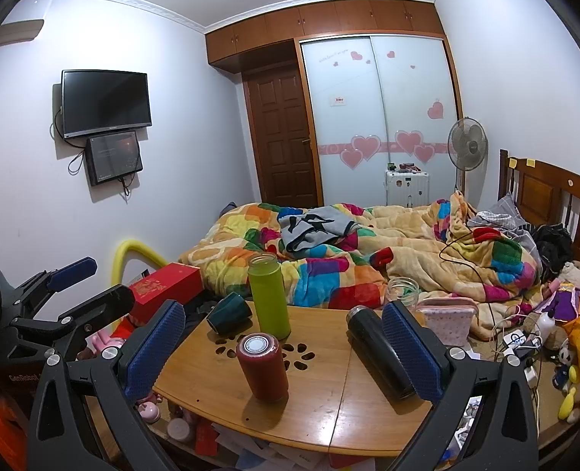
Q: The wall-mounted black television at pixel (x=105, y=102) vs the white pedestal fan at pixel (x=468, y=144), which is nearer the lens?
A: The wall-mounted black television is nearer.
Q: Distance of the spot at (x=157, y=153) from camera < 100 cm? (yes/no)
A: no
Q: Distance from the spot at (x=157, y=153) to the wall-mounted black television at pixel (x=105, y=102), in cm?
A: 64.3 cm
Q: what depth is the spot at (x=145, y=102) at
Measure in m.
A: 1.269 m, roughly.
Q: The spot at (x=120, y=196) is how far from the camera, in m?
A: It's 1.244 m away.
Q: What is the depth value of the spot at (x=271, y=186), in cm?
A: That's 317.9 cm.
